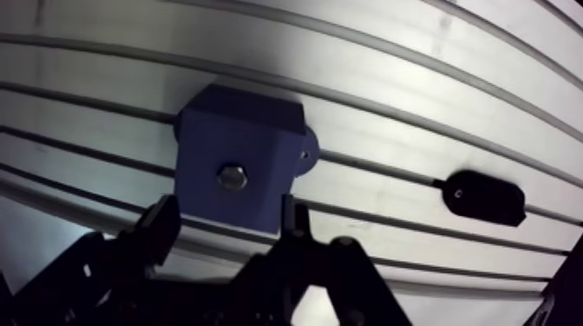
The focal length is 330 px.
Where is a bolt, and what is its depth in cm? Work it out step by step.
Pixel: (232, 177)
Opposite edges: (217, 178), (246, 178)
Size in the image = 246 - 217 = 29 px
Physical size: about 1.8 cm
Distance from the camera = focal length * physical size / size in the image = 330 * 1.8 / 29 = 20.5 cm
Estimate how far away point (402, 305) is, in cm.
34.6
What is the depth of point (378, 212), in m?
0.30
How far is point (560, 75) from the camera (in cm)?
23.1
